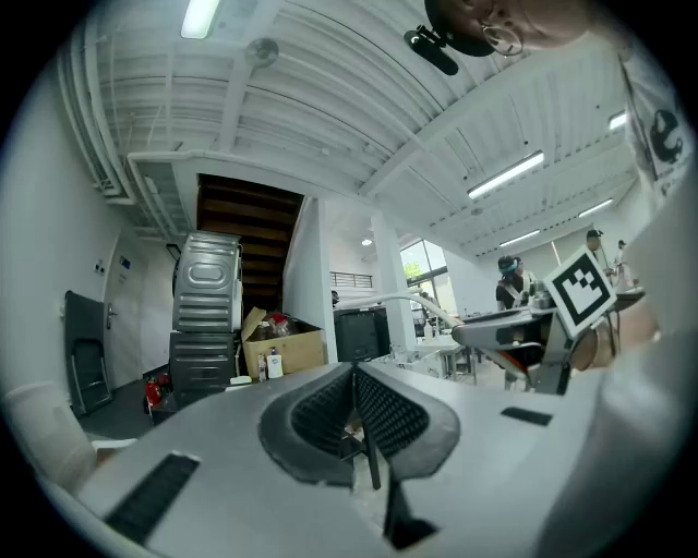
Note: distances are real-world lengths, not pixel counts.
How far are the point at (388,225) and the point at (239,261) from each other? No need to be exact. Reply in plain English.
Best guess: 1.9 m.
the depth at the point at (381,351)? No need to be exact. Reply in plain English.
1.9 m, roughly.
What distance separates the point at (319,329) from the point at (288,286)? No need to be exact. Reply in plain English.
Roughly 1.7 m in a straight line.
